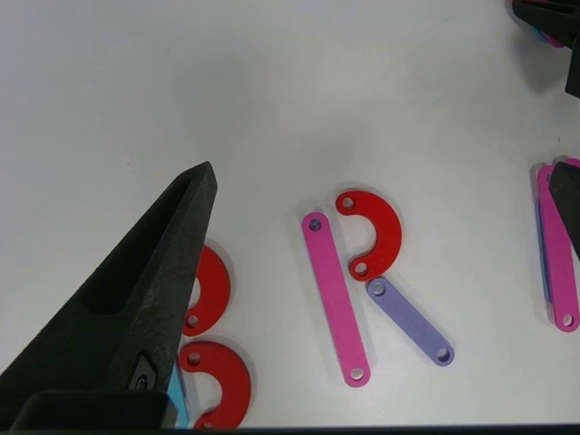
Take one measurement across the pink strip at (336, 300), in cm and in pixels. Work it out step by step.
Actual span ≈ 13.1 cm
Endpoints: (312, 213), (360, 386)
Span in pixels = √((360 - 312)² + (386 - 213)²) = 180 px
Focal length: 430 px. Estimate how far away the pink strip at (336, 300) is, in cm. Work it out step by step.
Depth = focal length · actual span / span in pixels = 430 · 13.1 / 180 = 31.3 cm
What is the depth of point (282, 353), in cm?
32.1
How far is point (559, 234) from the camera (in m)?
0.336
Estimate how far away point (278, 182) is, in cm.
32.8
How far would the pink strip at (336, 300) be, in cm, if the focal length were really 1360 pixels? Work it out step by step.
Depth = focal length · actual span / span in pixels = 1360 · 13.1 / 180 = 99.0 cm
